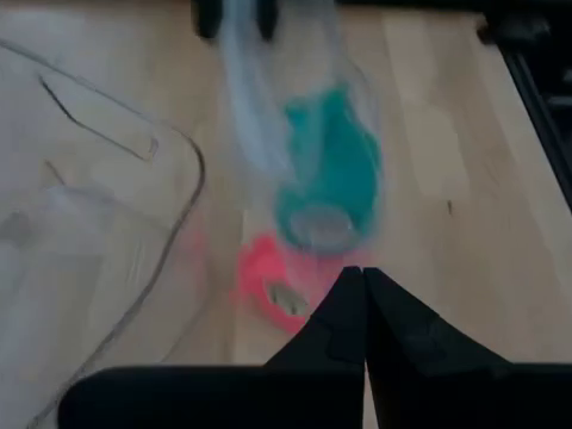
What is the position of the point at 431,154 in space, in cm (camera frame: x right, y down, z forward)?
(11.8, -4.8, 30.0)

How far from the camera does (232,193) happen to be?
28.3 centimetres

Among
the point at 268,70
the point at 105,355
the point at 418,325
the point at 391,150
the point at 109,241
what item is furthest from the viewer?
the point at 268,70

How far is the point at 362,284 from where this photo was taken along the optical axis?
3.55 inches

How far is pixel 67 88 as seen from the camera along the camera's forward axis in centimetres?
34.2

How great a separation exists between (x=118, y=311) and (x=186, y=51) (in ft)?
0.799

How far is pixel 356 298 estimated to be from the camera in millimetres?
81

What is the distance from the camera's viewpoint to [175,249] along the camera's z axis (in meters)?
0.260

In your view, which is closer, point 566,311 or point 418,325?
point 418,325

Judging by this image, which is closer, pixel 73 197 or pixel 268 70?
pixel 73 197

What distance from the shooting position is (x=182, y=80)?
0.346 meters

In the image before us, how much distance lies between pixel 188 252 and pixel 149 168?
0.078 meters

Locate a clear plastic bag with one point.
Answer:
(255, 114)

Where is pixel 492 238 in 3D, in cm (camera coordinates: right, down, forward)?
(14.7, 1.7, 25.9)

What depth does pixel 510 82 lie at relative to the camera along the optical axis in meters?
0.347

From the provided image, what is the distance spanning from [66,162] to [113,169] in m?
0.036

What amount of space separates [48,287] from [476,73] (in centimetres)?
38.6

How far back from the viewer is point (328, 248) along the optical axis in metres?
0.258
